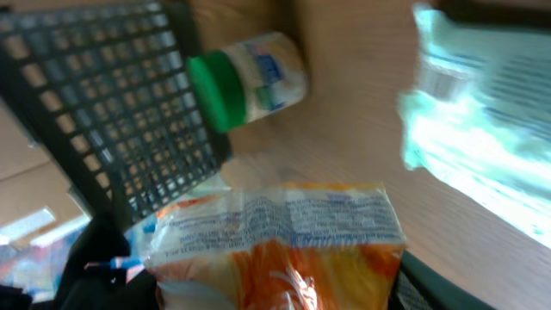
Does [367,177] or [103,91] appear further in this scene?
[103,91]

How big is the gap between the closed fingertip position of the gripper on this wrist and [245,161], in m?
0.447

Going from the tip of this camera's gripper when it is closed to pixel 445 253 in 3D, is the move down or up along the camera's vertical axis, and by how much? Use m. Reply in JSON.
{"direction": "down", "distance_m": 0.033}

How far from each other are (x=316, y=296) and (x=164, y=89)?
1.506ft

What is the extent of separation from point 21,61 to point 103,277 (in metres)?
0.293

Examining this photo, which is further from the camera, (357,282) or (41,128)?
(41,128)

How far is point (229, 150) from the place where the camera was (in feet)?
1.950

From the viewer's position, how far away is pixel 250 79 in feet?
0.712

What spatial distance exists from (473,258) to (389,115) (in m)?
0.102

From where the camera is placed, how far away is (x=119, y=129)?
1.480ft

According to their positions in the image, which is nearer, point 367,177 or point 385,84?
point 385,84

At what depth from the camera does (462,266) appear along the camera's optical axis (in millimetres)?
180

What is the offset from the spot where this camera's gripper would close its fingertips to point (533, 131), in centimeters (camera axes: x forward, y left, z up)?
(0.0, -9.0, 4.3)

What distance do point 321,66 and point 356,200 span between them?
170 mm

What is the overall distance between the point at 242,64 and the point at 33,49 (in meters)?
0.333

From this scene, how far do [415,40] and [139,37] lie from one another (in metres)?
0.405

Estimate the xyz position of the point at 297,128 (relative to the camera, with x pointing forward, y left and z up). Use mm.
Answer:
(300, -26, 27)

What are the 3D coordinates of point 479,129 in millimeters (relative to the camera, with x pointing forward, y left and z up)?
(111, -83, 10)

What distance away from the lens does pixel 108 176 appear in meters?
0.474

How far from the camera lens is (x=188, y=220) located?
2.83 inches

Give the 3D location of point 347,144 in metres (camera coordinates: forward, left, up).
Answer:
(0.234, -0.062, 0.008)

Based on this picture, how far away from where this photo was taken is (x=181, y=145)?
527 mm

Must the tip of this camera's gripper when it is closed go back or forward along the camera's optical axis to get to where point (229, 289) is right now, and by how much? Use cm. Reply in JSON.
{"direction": "back", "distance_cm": 3.1}

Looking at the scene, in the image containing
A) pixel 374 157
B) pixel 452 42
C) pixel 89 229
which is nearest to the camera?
pixel 452 42

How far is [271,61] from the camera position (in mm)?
225

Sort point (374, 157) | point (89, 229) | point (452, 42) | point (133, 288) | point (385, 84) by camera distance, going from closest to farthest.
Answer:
point (133, 288) < point (452, 42) < point (385, 84) < point (374, 157) < point (89, 229)

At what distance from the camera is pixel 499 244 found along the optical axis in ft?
0.496
